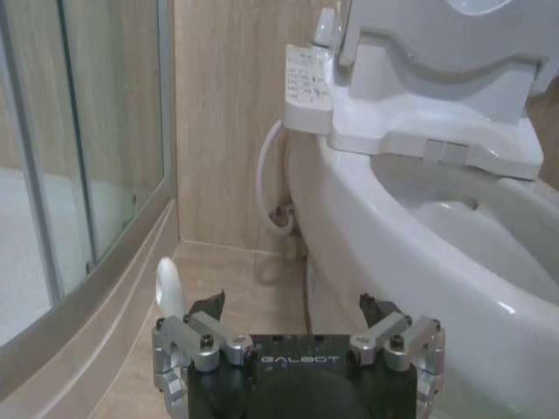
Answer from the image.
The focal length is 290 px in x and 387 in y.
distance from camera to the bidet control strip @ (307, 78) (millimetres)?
442 mm.
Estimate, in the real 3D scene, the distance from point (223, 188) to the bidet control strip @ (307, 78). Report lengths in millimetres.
552 mm.
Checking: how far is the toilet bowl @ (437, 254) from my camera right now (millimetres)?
274 mm.
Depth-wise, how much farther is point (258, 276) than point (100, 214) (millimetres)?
346 mm.
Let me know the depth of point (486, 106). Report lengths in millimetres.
518 mm.
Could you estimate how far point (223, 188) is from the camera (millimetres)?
932 mm.
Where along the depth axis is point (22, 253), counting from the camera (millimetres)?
431 mm.
